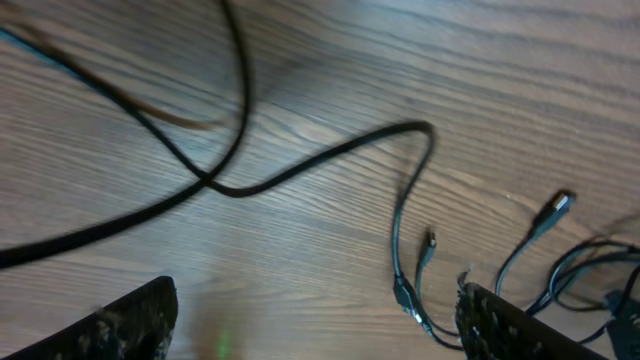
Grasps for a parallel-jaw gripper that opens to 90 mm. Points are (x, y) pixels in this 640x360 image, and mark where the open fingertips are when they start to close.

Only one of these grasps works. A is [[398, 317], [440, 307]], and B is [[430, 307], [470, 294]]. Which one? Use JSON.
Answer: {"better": "A", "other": "misses"}

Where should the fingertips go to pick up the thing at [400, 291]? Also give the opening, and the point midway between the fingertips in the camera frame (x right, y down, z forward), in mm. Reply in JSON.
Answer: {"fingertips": [[394, 312], [431, 300]], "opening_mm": 38, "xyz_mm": [90, 123, 317]}

